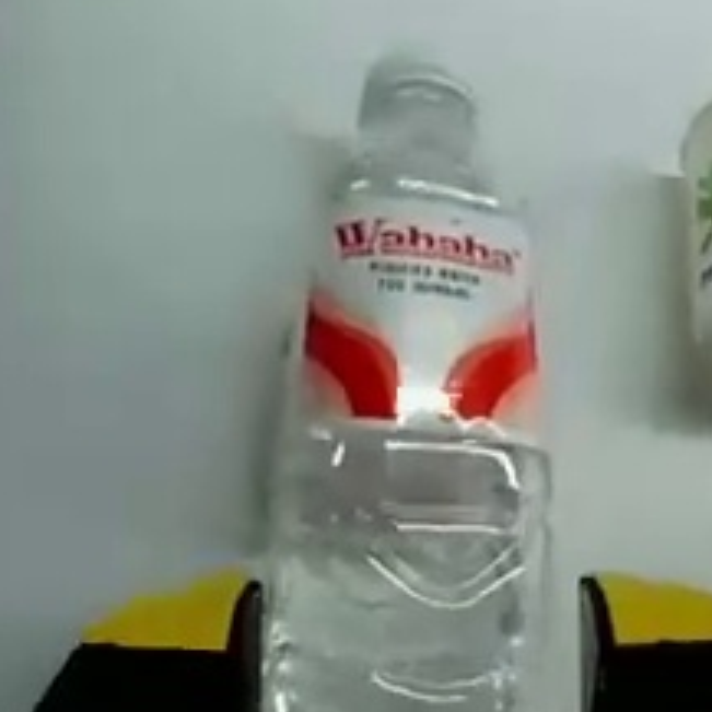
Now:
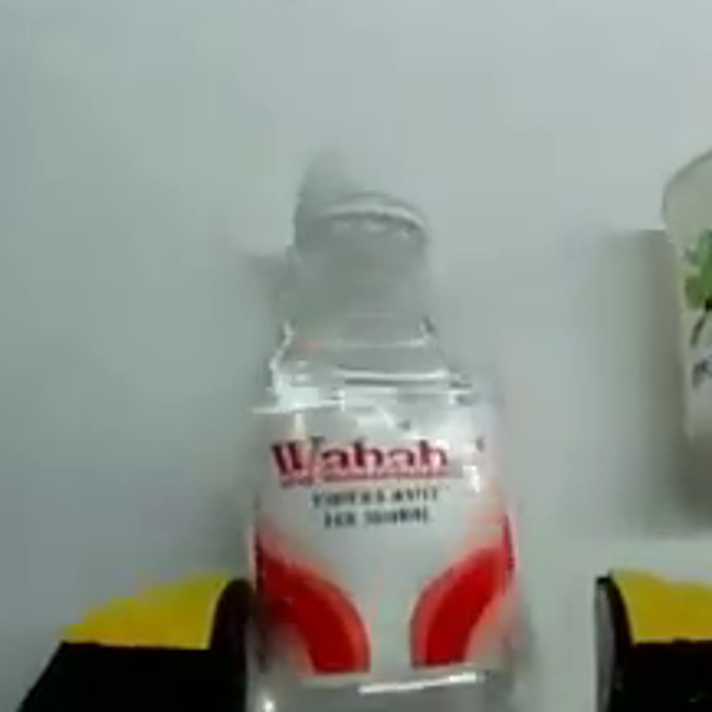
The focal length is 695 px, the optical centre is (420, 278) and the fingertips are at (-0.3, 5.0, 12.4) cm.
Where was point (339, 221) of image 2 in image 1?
[405, 88]
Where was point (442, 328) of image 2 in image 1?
[489, 182]
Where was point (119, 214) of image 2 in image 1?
[194, 91]
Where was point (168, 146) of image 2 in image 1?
[245, 42]
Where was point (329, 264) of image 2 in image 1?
[390, 128]
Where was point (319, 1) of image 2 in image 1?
out of view
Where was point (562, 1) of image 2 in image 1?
out of view
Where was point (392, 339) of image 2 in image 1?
[448, 165]
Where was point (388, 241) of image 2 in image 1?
[446, 110]
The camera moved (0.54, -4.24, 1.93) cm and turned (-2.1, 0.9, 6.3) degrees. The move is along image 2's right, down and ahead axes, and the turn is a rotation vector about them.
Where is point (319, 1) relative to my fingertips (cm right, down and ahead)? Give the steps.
Same point in image 1: out of view, so can't triangulate
Depth by eye ≈ 25.0 cm
Right of the camera ≈ -3.9 cm
Down from the camera ≈ -10.6 cm
Offset = (right, down, depth) - fingertips = (-3.9, -10.6, 25.0) - (-0.3, 5.0, 12.4) = (-3.6, -15.6, 12.6) cm
If I closed now, would that point be between the fingertips? no
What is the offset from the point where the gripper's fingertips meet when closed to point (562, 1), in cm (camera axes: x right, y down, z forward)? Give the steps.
Same point in image 1: out of view, so can't triangulate
Depth by eye ≈ 28.9 cm
Right of the camera ≈ 6.4 cm
Down from the camera ≈ -12.4 cm
Offset = (right, down, depth) - fingertips = (6.4, -12.4, 28.9) - (-0.3, 5.0, 12.4) = (6.7, -17.4, 16.5) cm
If I closed now, would that point be between the fingertips? no
